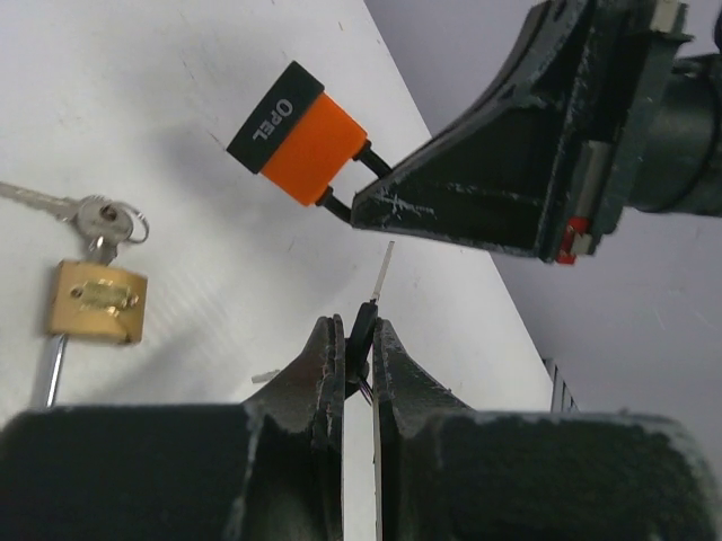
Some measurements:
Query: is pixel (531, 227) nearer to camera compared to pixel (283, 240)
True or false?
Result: true
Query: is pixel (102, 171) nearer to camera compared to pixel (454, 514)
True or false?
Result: false
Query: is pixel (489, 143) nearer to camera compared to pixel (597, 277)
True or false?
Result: true
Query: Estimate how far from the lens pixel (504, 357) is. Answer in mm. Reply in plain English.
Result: Roughly 462 mm from the viewpoint.
